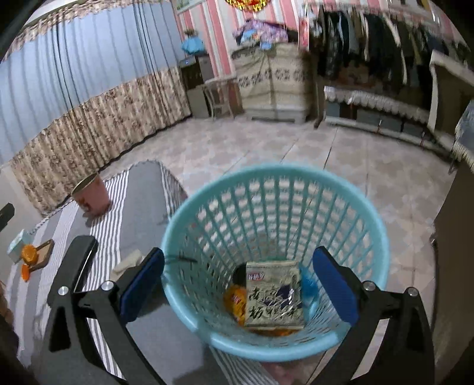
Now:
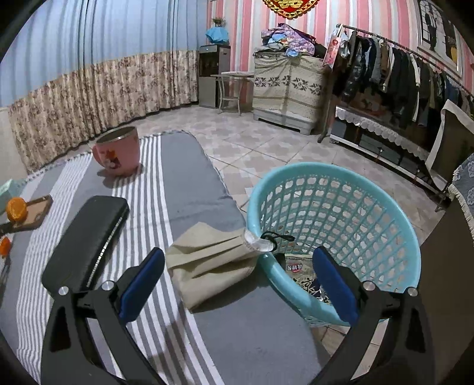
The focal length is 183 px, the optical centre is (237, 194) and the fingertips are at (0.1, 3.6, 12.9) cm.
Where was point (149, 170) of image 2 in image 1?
[115, 206]
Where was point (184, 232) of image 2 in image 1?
[124, 259]
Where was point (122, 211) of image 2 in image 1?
[92, 246]
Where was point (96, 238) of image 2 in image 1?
[75, 269]
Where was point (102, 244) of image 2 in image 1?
[78, 273]
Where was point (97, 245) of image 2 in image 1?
[75, 274]
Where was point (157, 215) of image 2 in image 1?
[113, 246]
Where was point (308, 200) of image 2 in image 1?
[260, 205]
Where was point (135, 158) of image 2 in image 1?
[103, 198]
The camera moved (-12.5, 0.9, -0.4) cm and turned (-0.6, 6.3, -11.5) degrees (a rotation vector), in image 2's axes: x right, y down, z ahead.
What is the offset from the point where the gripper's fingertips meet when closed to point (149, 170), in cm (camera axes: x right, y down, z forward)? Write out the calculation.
Same point in image 1: (115, 206)
Lens distortion: too large to triangulate
Estimated depth: about 27.9 cm
Right of the camera: about -14.8 cm
Down from the camera: about -4.1 cm
From the fingertips = (right, down, depth) - fingertips = (-14.8, -4.1, 27.9) - (0.1, 3.6, 12.9) = (-14.9, -7.7, 15.0) cm
Would closing now pinch that exact spot? no
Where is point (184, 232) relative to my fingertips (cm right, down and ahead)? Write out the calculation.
Same point in image 1: (124, 259)
Lens distortion: too large to triangulate
Estimated depth: about 17.8 cm
Right of the camera: about -5.4 cm
Down from the camera: about 3.9 cm
From the fingertips = (right, down, depth) - fingertips = (-5.4, 3.9, 17.8) - (0.1, 3.6, 12.9) = (-5.5, 0.3, 4.9) cm
Would closing now pinch that exact spot? no
